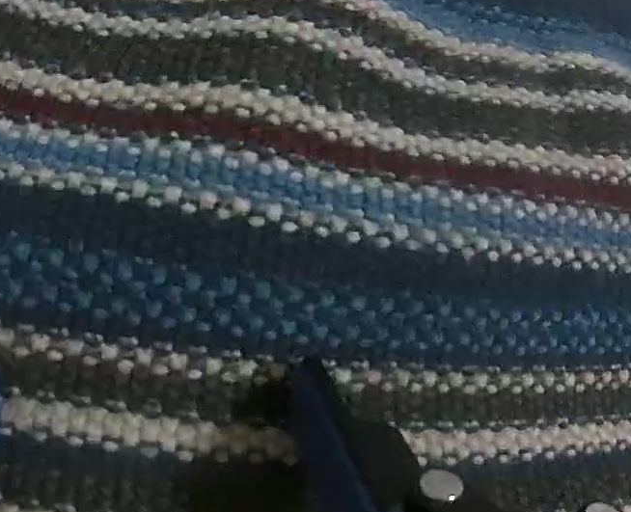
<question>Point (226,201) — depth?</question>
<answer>about 4.8 in</answer>
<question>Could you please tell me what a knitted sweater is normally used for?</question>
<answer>Wearing to keep warm</answer>
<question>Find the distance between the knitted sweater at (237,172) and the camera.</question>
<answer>about 4.9 in</answer>
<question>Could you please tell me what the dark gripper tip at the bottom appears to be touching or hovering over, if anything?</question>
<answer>The striped knitted fabric</answer>
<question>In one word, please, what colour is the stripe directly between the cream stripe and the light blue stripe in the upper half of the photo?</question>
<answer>Maroon</answer>
